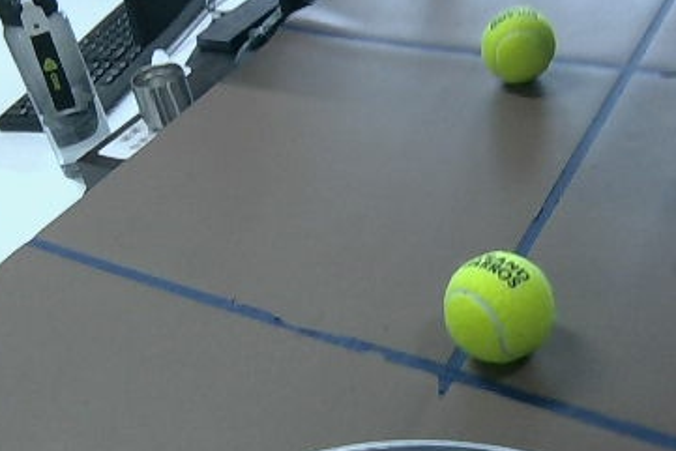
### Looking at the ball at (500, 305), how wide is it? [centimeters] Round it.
7 cm

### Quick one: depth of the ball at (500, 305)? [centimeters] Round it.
52 cm

